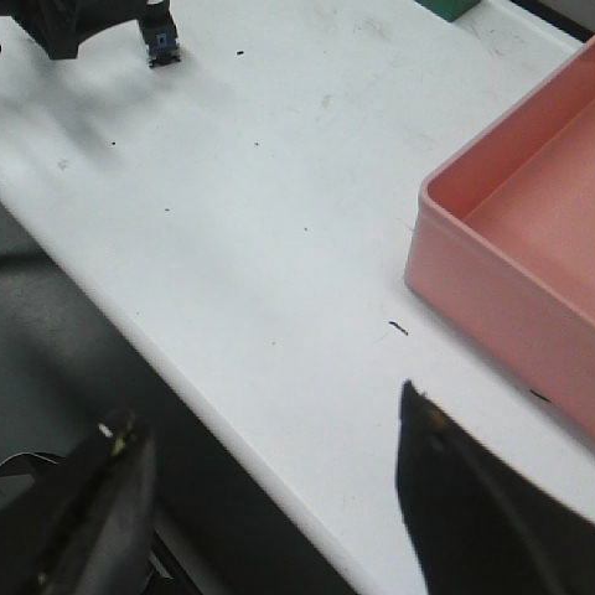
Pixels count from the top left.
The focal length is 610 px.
How far should the hand move laterally to line up with the pink bin near [534, 251]?
19.4 cm right.
how much further forward from the gripper tips to the pink bin near [534, 251]
About 33.1 cm.
